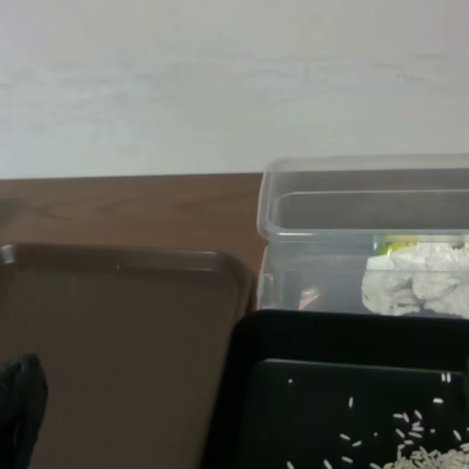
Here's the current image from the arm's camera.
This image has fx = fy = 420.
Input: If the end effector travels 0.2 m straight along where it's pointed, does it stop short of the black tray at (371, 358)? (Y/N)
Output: N
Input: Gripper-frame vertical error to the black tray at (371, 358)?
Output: Shift 13.6 cm down.
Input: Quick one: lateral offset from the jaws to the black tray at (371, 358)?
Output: That's 9.0 cm right.
